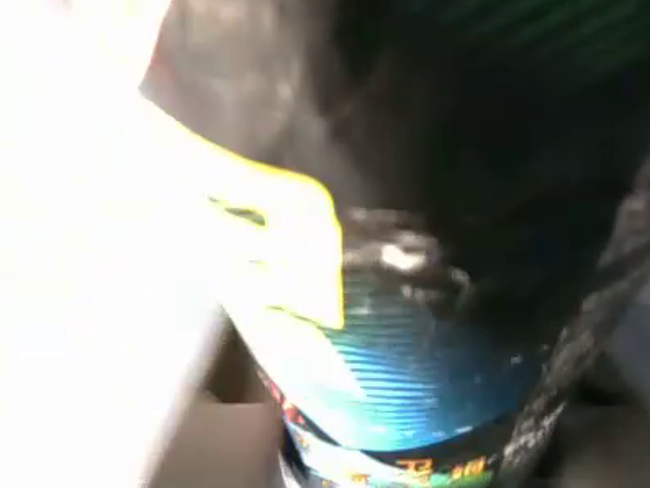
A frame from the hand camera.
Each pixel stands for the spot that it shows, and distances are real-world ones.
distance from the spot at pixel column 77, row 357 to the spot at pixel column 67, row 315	22mm
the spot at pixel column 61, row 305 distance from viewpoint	232mm
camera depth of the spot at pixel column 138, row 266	235mm
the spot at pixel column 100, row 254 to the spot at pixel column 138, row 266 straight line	21mm
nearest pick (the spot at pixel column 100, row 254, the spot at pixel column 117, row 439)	the spot at pixel column 117, row 439
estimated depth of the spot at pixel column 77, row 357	216mm
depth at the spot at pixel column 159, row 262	232mm
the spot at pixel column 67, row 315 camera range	229mm
